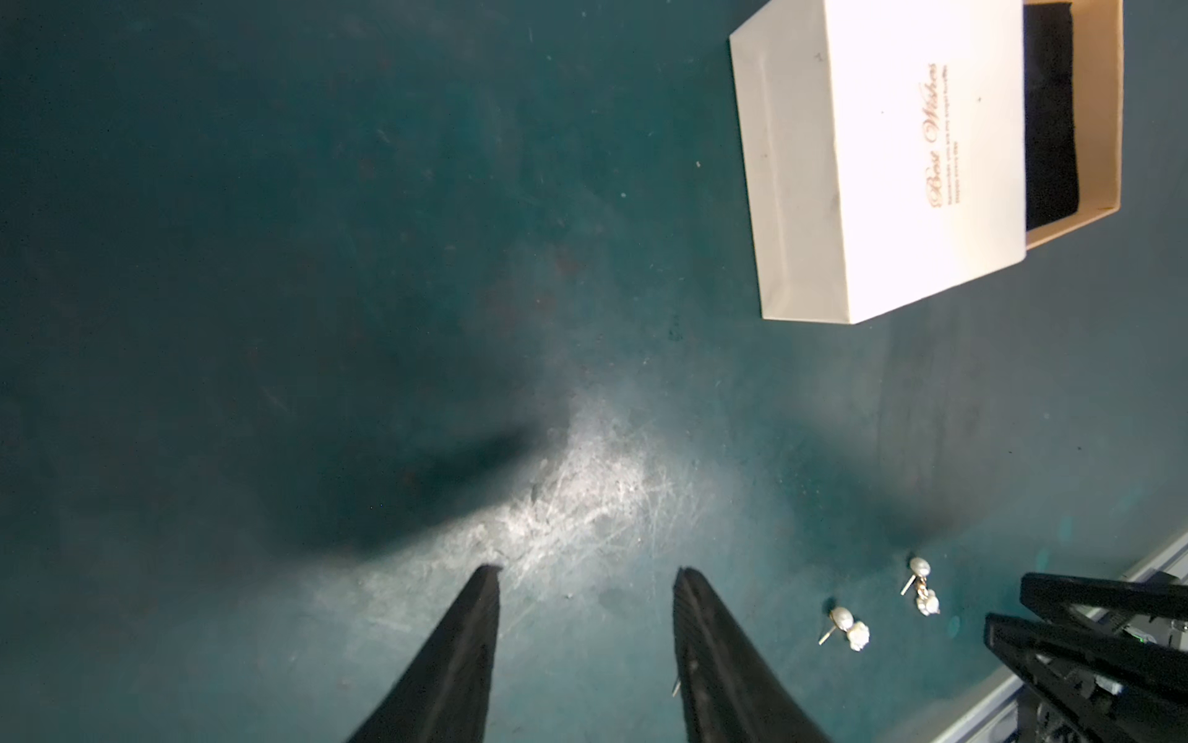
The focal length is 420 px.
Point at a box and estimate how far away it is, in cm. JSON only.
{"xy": [880, 91], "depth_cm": 11.8}
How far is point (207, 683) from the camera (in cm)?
10.5
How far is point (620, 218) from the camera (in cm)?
13.1
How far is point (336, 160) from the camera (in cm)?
10.3
